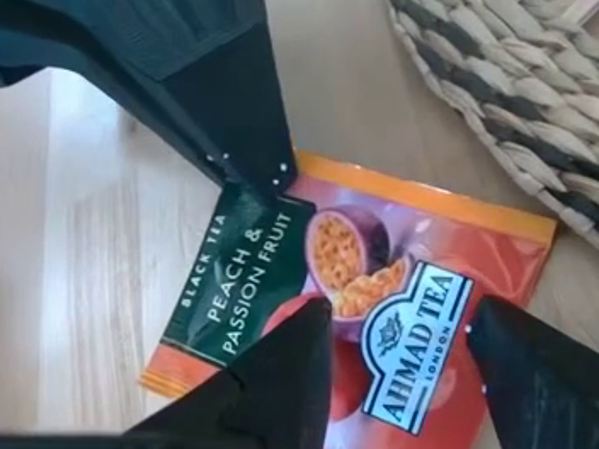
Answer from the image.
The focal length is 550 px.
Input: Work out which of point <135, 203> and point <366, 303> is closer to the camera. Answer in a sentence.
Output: Point <135, 203> and point <366, 303> differ in depth, and the closer of them is point <366, 303>.
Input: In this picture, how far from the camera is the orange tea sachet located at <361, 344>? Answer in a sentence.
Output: The orange tea sachet located at <361, 344> appears at a camera distance of 4.6 inches.
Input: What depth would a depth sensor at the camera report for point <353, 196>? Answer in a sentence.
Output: From the viewpoint of this photo, point <353, 196> is 5.0 inches away.
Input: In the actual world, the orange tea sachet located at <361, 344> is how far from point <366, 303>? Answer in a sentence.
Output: Measured in 3D, the distance from the orange tea sachet located at <361, 344> to point <366, 303> is 0.3 inches.
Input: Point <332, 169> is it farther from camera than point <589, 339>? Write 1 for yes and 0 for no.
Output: 1
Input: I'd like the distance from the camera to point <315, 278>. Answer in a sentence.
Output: Point <315, 278> has a depth from the camera of 5.0 inches.
